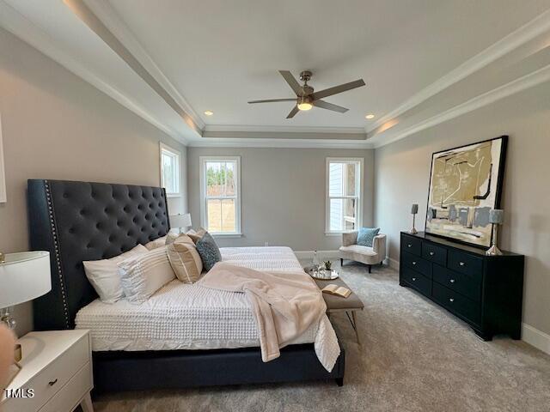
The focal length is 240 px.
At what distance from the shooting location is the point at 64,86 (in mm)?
1898

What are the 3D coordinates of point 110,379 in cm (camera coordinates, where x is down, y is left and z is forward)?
(123, 116, 169)

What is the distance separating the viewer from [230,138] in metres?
4.66

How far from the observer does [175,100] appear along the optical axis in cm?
315

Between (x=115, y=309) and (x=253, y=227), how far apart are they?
3.53 m

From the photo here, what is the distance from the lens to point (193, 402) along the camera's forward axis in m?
1.71

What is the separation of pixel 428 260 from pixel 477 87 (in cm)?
206

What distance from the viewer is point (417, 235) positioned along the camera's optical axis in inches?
136

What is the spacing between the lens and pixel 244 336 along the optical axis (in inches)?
67.7

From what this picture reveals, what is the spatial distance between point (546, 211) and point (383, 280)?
2.24 metres

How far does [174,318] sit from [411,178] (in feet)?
13.5

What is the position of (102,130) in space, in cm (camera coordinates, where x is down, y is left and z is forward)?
(-74, 169, 235)

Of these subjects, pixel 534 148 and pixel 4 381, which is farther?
pixel 534 148

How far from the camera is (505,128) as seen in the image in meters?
2.57

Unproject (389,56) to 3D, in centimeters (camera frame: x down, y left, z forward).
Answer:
(-141, -108, 226)

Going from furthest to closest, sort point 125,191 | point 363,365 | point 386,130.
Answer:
point 386,130 > point 125,191 > point 363,365

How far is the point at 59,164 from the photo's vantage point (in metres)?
1.86

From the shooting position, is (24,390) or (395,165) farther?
(395,165)

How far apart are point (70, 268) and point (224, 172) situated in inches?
144

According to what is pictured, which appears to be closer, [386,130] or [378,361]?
[378,361]

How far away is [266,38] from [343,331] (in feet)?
9.52

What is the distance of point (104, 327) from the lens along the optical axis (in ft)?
5.51

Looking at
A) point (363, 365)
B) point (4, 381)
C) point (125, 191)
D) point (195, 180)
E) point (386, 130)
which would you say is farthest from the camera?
point (195, 180)
